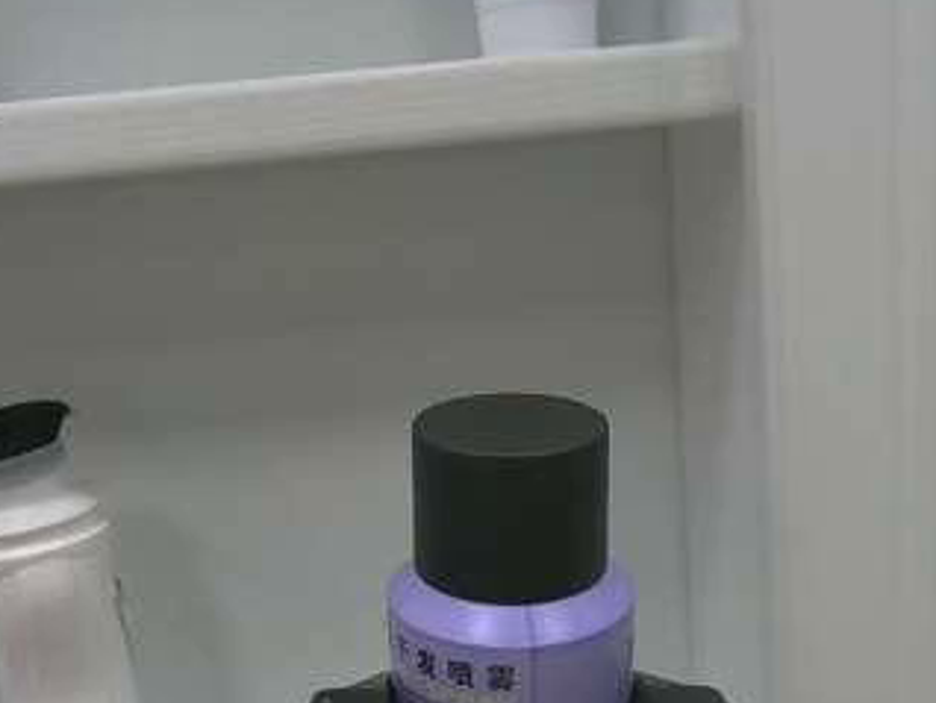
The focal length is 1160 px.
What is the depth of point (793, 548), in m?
0.282
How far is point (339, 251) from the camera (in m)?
0.350
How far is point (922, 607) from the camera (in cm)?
28.5
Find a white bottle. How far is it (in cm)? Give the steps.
Location: (33, 548)
Opposite edges: (1, 682), (127, 650)
Span in pixels = sqrt((127 - 1)**2 + (682 - 650)**2) = 130 px
Real span ~ 3.2 cm
Depth = focal length * real span / span in pixels = 1160 * 3.2 / 130 = 28.6 cm
